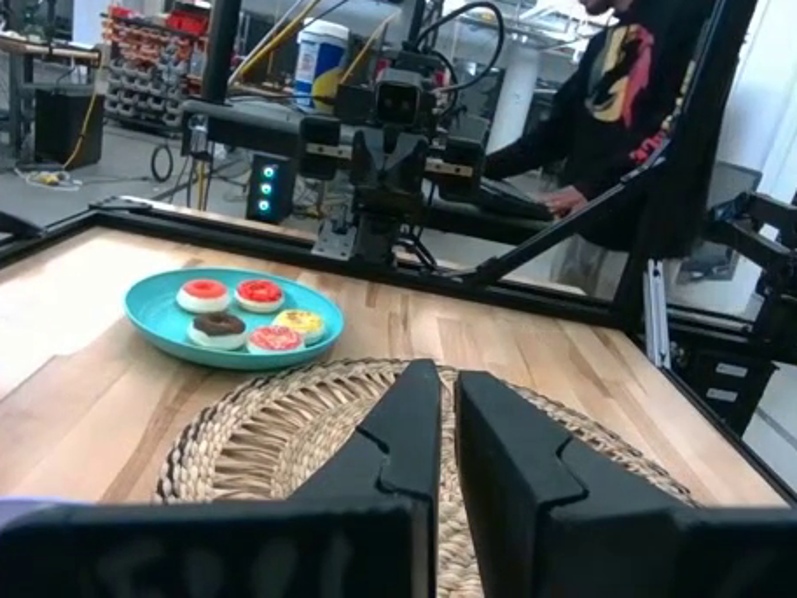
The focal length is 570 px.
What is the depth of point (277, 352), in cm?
40.2
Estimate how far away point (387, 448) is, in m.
0.070
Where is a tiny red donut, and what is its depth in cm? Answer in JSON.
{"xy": [250, 292], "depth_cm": 47.4}
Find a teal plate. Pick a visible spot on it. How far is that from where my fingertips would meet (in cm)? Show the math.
Where the fingertips would meet: pixel (454, 387), depth ≈ 11.0 cm
Teal plate: pixel (154, 294), depth ≈ 44.9 cm
Ahead = object depth - fingertip depth = 44.9 - 11.0 = 33.9 cm
Right of the fingertips ≈ -20.7 cm
Down from the fingertips ≈ -1.4 cm
Total distance = √(ahead² + right² + down²) = √(33.9² + (-20.7)² + (-1.4)²) = 39.7 cm
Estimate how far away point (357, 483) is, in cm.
6.1
